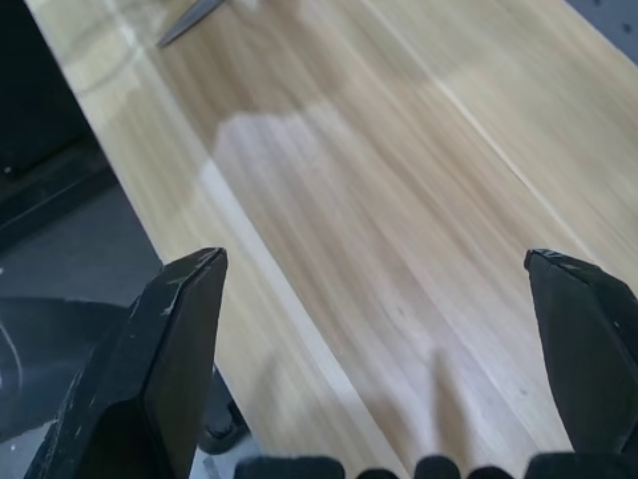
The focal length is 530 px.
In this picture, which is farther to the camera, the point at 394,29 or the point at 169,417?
the point at 394,29

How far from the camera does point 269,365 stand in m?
0.262

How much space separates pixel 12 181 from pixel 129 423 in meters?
1.129

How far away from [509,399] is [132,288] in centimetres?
80.1

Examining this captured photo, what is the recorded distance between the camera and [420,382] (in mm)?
251

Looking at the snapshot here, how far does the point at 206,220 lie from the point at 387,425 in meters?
0.145

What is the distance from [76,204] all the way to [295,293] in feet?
2.812

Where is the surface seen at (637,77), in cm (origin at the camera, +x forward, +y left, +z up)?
(29.1, -18.2, 9.2)

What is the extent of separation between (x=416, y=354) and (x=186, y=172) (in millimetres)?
165

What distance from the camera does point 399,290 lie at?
26.8 cm

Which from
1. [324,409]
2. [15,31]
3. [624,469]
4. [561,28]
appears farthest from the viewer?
[15,31]

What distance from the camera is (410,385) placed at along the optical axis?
0.823ft

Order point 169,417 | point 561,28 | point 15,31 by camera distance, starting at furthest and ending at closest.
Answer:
point 15,31 > point 561,28 > point 169,417

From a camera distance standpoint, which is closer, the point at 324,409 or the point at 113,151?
the point at 324,409

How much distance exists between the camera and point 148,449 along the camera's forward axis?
0.084 meters

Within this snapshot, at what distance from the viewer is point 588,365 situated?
0.312ft

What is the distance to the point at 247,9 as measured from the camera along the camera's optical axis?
34.9cm

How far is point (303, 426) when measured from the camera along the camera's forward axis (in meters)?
0.250

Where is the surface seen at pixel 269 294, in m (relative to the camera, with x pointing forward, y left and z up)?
(0.275, 0.026, -0.029)

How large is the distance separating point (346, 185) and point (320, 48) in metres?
0.099

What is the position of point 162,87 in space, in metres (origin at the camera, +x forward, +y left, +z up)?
(0.332, 0.098, 0.096)

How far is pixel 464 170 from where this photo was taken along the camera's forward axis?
0.287 metres

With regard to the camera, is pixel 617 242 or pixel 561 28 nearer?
pixel 617 242
